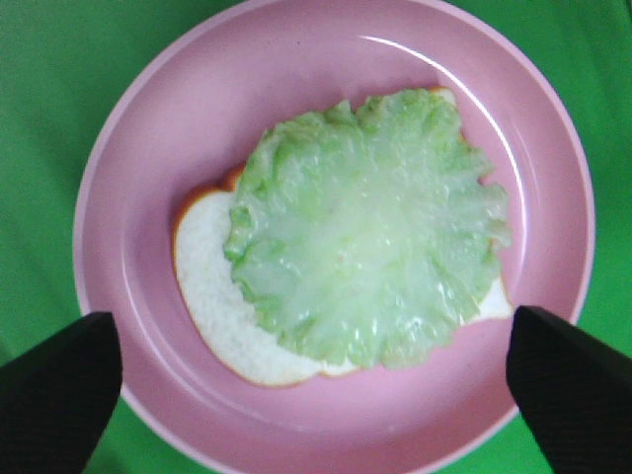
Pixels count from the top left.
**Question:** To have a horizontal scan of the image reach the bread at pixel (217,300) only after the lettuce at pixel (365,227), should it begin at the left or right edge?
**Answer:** right

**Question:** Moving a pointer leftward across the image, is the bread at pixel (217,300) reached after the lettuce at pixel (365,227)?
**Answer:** yes

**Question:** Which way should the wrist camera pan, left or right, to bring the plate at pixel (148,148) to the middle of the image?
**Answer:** left

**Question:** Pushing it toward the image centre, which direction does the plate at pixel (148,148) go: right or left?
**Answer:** right

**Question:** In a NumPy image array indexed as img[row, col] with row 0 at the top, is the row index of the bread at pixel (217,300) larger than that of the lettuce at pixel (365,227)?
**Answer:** yes

